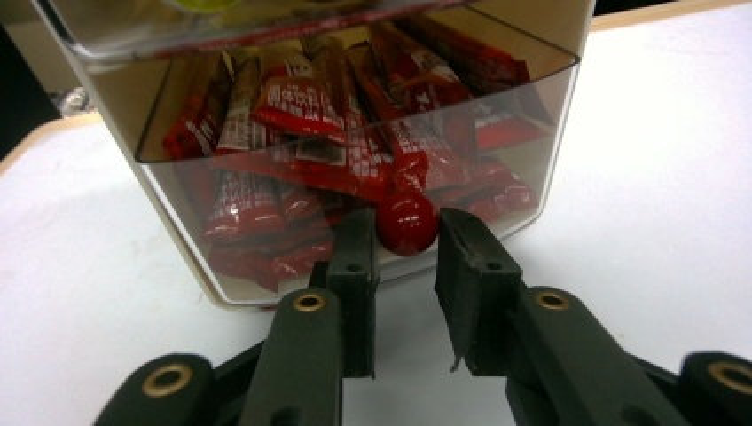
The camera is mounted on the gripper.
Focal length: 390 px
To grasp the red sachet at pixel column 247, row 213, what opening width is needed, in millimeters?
18 mm
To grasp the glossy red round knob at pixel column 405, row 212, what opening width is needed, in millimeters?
14 mm
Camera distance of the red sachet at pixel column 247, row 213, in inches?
4.5 in
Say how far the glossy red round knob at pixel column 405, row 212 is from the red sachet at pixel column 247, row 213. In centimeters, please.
5.1 cm
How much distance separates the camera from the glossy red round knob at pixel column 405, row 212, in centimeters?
8.8 cm
